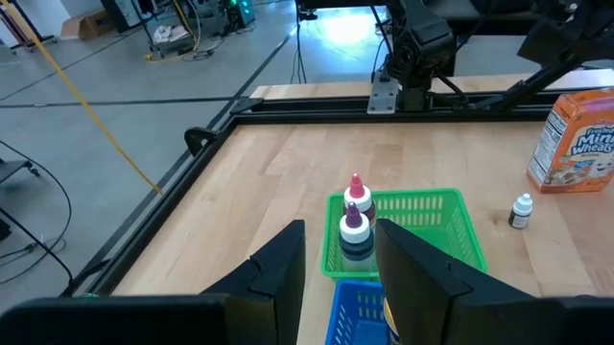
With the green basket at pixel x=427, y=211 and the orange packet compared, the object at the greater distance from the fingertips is the orange packet.
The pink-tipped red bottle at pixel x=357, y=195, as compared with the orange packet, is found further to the left in the image.
